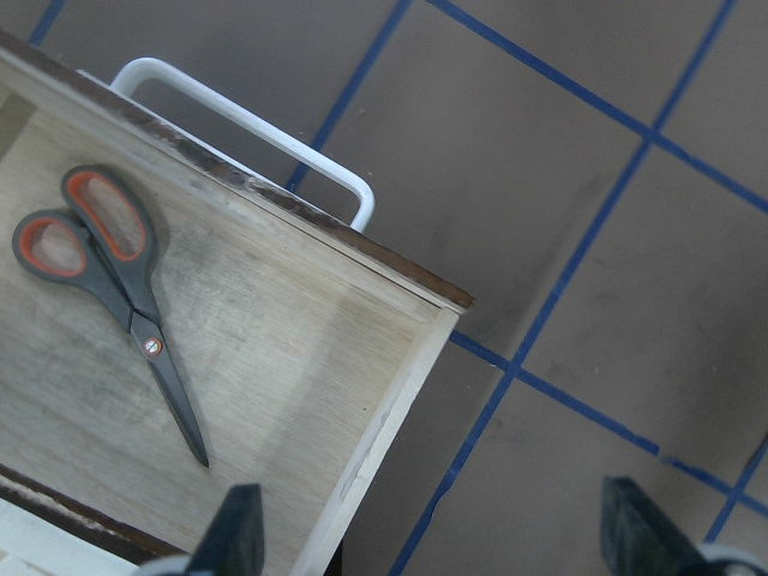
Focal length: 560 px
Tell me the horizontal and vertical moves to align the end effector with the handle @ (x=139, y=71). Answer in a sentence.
You point straight at the handle @ (x=139, y=71) after moving 15.4 centimetres to the left and 16.6 centimetres up.
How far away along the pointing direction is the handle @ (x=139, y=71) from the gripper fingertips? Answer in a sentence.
Only counting the approach direction, the handle @ (x=139, y=71) is forward of the fingertip plane by 17.2 centimetres.
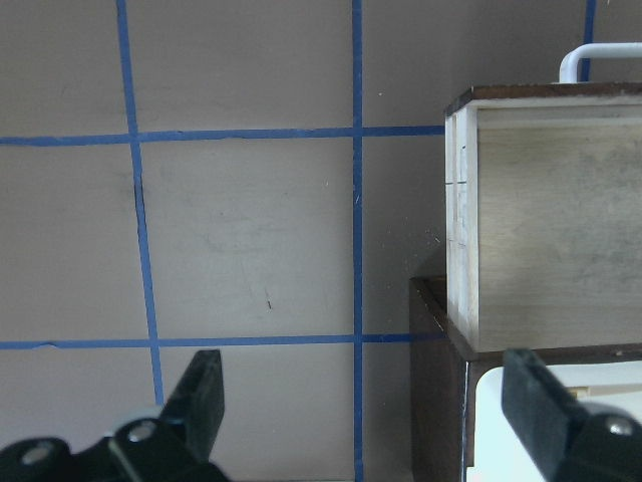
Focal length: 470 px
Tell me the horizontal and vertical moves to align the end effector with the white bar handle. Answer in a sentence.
You point straight at the white bar handle after moving 18.1 centimetres to the right and 13.8 centimetres up.
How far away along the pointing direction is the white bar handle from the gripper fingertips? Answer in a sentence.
Only counting the approach direction, the white bar handle is forward of the fingertip plane by 22.9 centimetres.
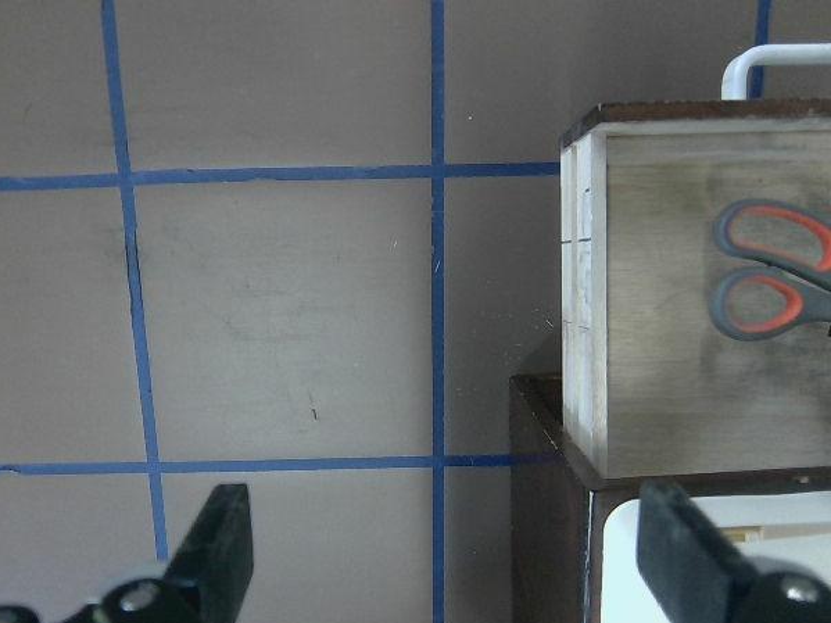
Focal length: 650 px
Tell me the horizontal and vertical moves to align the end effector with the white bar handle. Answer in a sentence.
You point straight at the white bar handle after moving 18.3 centimetres to the right and 14.5 centimetres up.
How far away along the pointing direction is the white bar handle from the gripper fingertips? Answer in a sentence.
Only counting the approach direction, the white bar handle is forward of the fingertip plane by 22.5 centimetres.
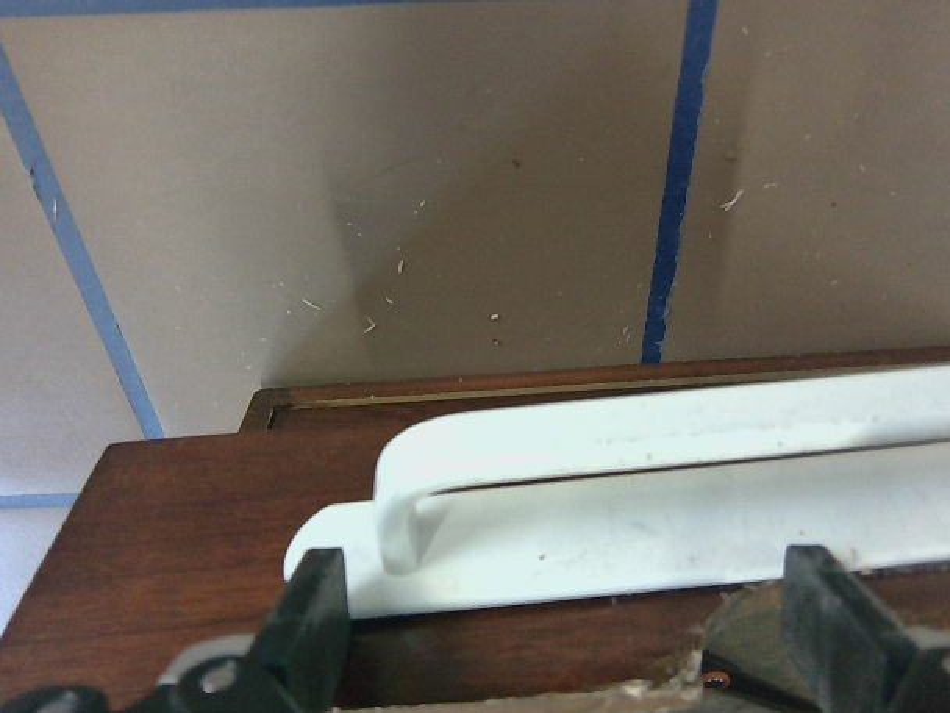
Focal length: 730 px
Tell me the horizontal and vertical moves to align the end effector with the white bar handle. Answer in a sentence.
You point straight at the white bar handle after moving 6.0 centimetres to the right and 2.9 centimetres up.
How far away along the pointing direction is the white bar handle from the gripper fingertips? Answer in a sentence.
Only counting the approach direction, the white bar handle is forward of the fingertip plane by 0.7 centimetres.
